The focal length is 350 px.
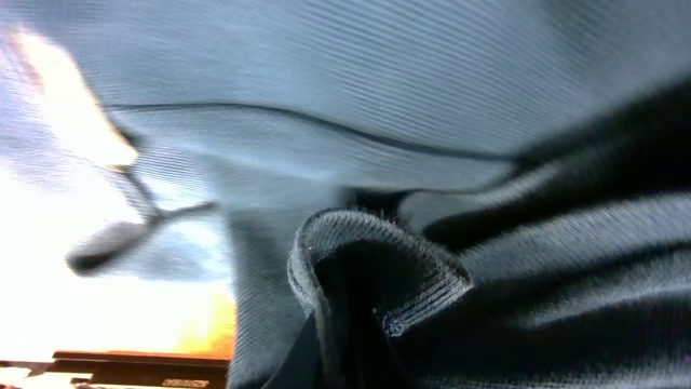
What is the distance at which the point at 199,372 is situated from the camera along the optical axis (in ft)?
1.144

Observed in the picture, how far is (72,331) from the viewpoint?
287 mm

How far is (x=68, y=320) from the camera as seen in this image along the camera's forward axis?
0.261m

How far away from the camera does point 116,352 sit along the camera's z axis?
344 mm

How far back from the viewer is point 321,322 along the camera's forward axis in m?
0.078

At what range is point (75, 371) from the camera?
347mm

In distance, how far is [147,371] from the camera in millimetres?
354

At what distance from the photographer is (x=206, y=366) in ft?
1.146

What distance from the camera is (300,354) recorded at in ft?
0.213
